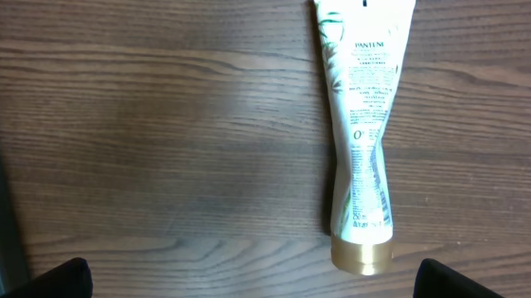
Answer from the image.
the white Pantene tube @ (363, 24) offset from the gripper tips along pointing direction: 6.8 inches
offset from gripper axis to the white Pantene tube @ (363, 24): right: 3.3 inches; up: 2.7 inches
